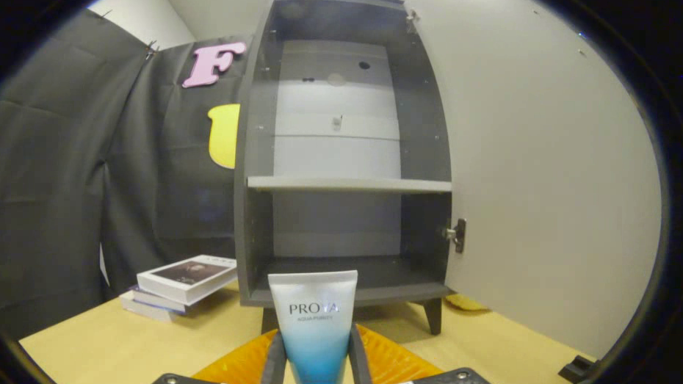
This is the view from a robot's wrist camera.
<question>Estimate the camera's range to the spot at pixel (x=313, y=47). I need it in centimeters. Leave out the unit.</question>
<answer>72.4</answer>
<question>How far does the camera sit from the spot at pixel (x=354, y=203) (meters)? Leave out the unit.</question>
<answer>0.658</answer>
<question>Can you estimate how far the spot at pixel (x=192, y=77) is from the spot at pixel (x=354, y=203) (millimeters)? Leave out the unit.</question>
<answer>1059</answer>
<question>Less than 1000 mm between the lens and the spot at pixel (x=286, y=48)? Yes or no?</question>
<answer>Yes</answer>
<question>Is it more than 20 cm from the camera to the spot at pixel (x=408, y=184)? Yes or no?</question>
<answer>Yes</answer>
